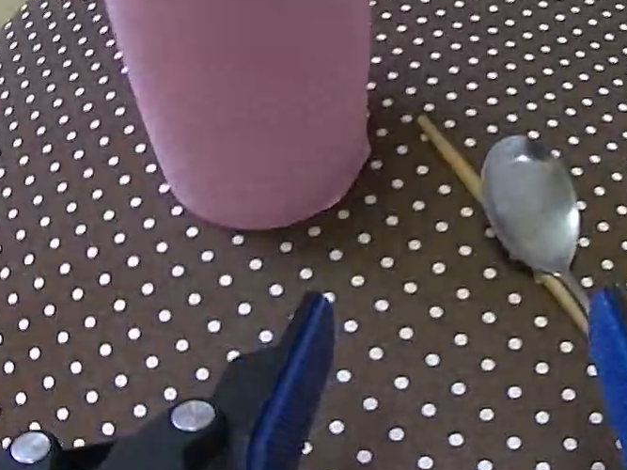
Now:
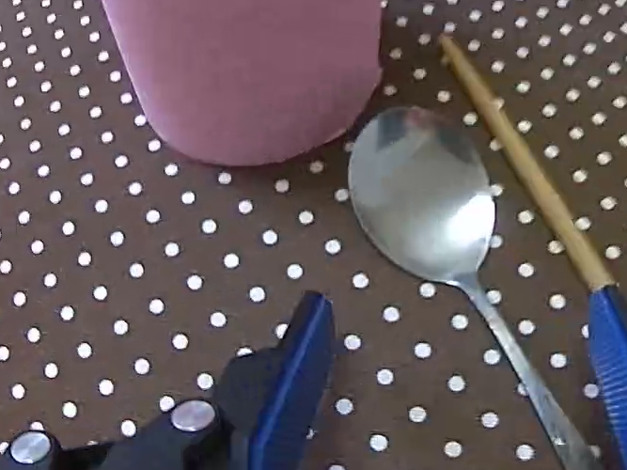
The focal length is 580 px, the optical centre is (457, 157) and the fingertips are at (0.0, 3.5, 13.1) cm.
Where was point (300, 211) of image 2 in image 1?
[301, 268]
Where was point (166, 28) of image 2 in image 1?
[188, 123]
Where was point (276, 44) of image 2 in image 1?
[284, 132]
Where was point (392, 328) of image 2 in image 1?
[376, 365]
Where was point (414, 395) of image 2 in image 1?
[396, 419]
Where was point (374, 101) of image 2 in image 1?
[363, 175]
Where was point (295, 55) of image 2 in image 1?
[299, 140]
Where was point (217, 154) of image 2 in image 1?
[231, 219]
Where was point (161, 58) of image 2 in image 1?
[183, 144]
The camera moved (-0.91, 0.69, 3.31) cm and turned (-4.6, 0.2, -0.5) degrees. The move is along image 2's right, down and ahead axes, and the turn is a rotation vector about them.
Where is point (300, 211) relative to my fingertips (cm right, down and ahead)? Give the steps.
In image 1: (301, 268)
Lens distortion: small
Corrected for the turn = (301, 268) rotated by (4.6, -0.2, 0.5) degrees = (300, 219)
Shift in y = 219 - 211 = 8 px, too small to triangulate
Estimated depth ≈ 16.3 cm
Right of the camera ≈ -4.6 cm
Down from the camera ≈ 1.5 cm
Offset = (right, down, depth) - fingertips = (-4.6, 1.5, 16.3) - (0.0, 3.5, 13.1) = (-4.6, -2.0, 3.2) cm
Between the fingers? no
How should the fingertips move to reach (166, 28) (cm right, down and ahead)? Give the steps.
In image 1: (188, 123)
Lens distortion: too large to triangulate
Estimated depth ≈ 12.0 cm
Right of the camera ≈ -6.7 cm
Down from the camera ≈ -3.0 cm
Offset = (right, down, depth) - fingertips = (-6.7, -3.0, 12.0) - (0.0, 3.5, 13.1) = (-6.7, -6.5, -1.1) cm
Between the fingers? no
